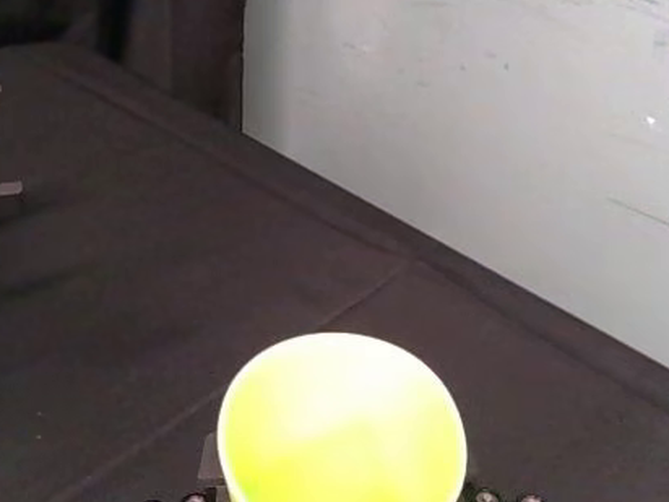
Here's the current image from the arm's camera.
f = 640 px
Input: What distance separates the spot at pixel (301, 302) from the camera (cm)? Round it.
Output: Approximately 42cm
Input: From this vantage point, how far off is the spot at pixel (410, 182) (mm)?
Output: Approximately 834mm
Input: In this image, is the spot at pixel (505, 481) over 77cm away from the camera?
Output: No
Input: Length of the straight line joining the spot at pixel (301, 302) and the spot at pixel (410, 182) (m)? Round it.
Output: Approximately 0.45m
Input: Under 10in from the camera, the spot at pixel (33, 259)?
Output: No
